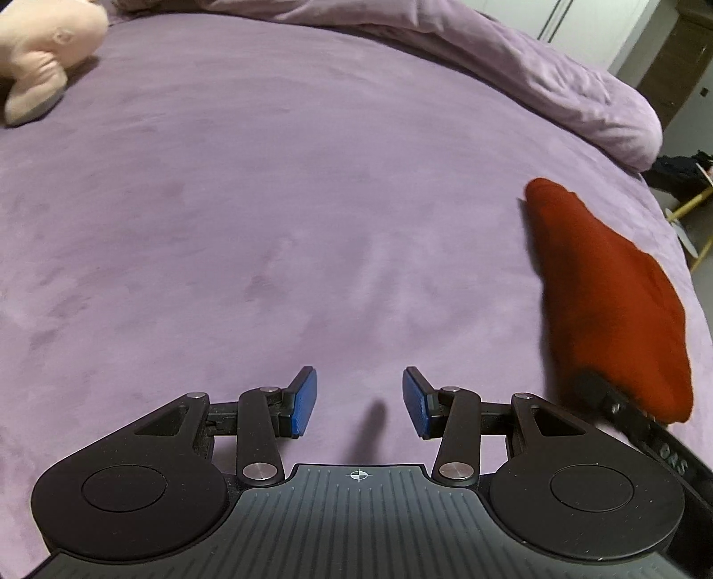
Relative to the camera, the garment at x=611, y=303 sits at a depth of 205 millimeters.
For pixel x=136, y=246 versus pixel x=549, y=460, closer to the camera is pixel x=549, y=460.
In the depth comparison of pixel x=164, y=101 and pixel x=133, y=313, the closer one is pixel x=133, y=313.
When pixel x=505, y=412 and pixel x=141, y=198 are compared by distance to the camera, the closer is pixel x=505, y=412.
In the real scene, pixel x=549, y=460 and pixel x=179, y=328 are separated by 195 millimeters, point to point.
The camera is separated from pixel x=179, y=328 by 181 millimeters.
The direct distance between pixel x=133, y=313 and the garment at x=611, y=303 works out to 340 millimeters.
